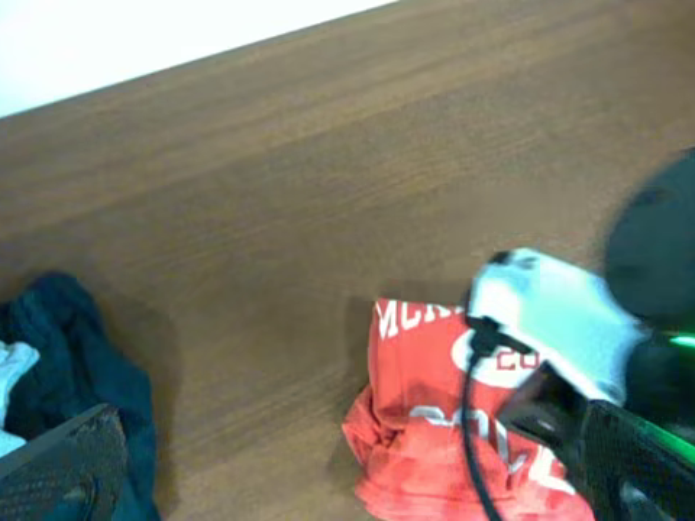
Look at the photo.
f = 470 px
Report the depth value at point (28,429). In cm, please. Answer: It's 35.7 centimeters away.
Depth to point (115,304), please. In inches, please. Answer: Depth: 17.6 inches.
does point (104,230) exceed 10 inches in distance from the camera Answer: Yes
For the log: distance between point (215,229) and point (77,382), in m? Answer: That's roughly 0.180 meters.
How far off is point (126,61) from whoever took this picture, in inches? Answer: It's roughly 20.3 inches from the lens.
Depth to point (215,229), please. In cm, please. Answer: That's 47.2 centimeters.
